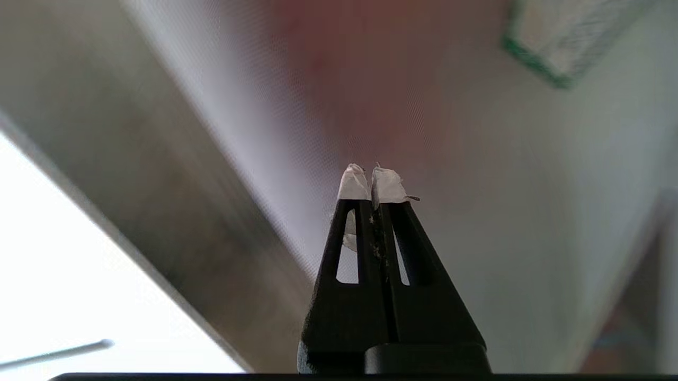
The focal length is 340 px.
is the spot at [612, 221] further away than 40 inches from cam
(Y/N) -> N
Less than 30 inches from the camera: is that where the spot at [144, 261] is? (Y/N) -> N
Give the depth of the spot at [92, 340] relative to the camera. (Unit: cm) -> about 135.4 centimeters
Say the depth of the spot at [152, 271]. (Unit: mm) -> about 1070 millimeters
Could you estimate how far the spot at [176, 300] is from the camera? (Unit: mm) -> about 1141 millimeters
